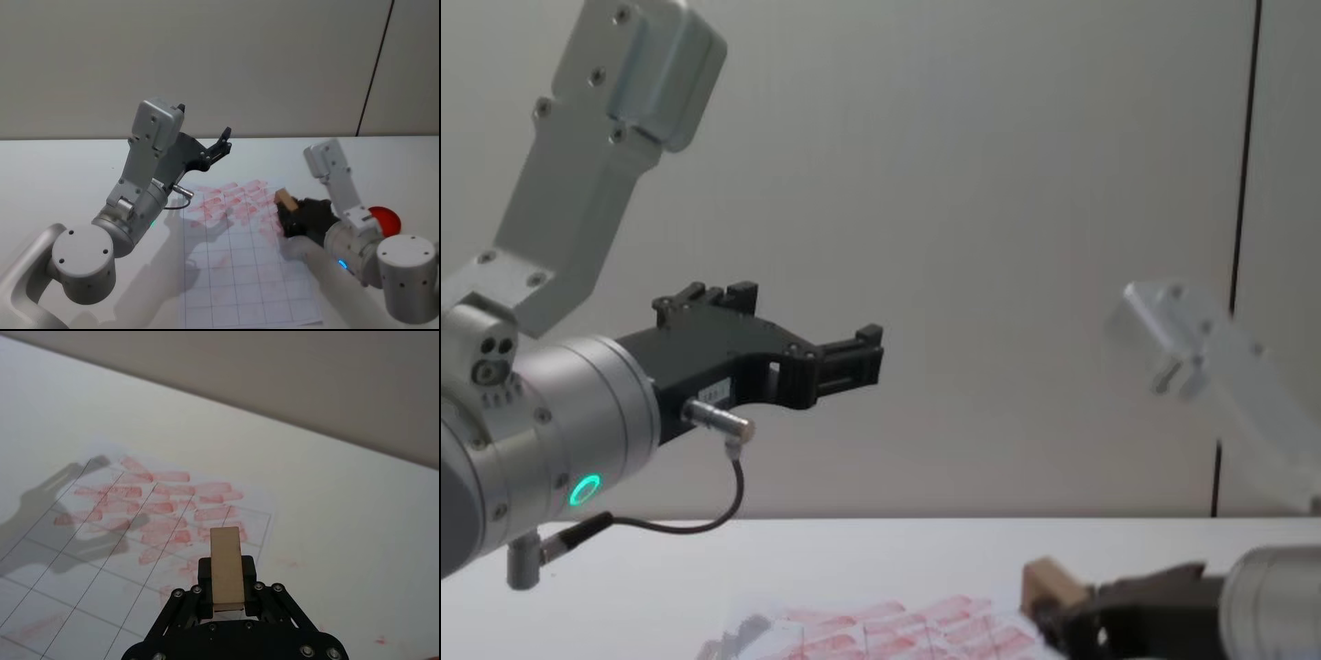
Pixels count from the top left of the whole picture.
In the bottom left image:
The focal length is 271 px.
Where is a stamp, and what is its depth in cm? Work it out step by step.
Position in the image: (226, 565)
Edges: (224, 527), (229, 610)
Size in pixels = sqrt((229 - 224)^2 + (610 - 527)^2) = 83 px
Physical size: about 4.8 cm
Distance = focal length * physical size / size in pixels = 271 * 4.8 / 83 = 15.7 cm
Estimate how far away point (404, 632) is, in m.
0.225
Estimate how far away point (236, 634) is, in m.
0.104
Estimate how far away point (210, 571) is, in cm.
15.5
